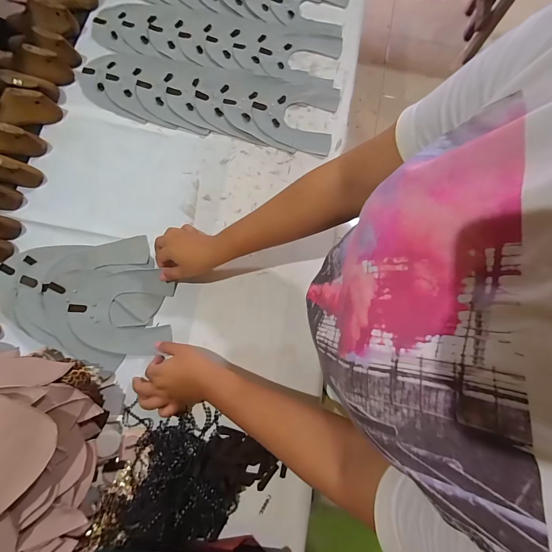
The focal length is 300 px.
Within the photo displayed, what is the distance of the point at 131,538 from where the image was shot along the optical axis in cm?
40.8

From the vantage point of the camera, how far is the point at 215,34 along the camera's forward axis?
636 millimetres

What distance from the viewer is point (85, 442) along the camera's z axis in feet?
1.327

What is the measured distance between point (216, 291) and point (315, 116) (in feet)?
1.306

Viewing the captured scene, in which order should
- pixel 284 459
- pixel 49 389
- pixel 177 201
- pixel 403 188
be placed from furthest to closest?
pixel 177 201 → pixel 49 389 → pixel 284 459 → pixel 403 188

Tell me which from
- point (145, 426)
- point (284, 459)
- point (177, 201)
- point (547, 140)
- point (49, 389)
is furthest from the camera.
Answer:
point (177, 201)

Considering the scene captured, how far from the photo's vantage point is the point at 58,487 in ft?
1.245

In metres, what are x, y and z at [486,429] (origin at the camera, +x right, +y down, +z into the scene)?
(0.105, 0.077, 0.149)

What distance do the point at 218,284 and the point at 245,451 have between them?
26.2 cm

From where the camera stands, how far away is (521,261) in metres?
0.158

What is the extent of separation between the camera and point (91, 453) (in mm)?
405

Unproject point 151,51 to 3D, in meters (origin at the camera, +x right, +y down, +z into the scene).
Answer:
(-0.258, -0.466, 0.618)

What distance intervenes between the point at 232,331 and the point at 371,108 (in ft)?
4.952

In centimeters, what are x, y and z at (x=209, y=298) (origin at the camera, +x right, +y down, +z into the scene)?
(-11.2, 3.8, 50.7)

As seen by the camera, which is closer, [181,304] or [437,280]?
[437,280]

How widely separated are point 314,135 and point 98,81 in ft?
1.451

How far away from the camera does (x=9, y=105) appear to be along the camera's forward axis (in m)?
0.525

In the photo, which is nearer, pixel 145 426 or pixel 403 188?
pixel 403 188

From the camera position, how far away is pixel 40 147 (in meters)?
0.543

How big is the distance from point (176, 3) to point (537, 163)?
808 mm

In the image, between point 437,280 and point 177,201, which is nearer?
point 437,280

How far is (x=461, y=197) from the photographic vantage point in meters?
0.184

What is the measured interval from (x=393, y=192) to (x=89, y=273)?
49.0 cm
